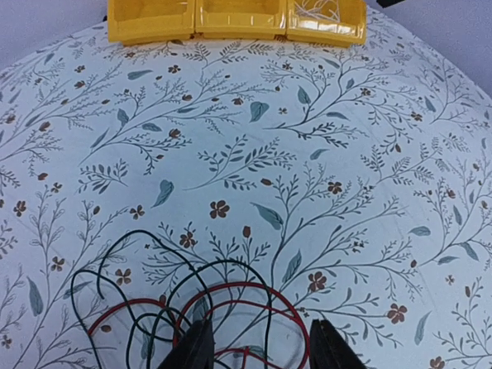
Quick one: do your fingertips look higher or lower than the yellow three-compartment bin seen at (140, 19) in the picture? lower
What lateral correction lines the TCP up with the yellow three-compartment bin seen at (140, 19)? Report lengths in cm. left: 15.8 cm
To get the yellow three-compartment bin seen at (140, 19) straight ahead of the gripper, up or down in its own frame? up
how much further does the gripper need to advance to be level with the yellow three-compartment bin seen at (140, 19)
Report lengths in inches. 11.8 in
